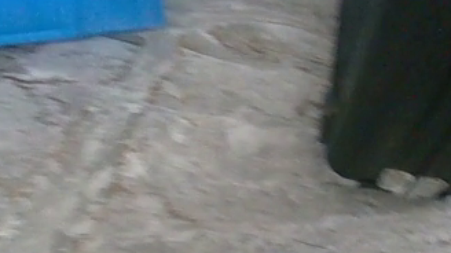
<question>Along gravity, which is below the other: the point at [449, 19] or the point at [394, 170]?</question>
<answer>The point at [394, 170].</answer>
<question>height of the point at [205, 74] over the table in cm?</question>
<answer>Approximately 0.0cm.</answer>
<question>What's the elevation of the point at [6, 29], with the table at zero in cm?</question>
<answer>Approximately 2.9cm.</answer>
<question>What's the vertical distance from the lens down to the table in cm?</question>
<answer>Approximately 21.2cm.</answer>
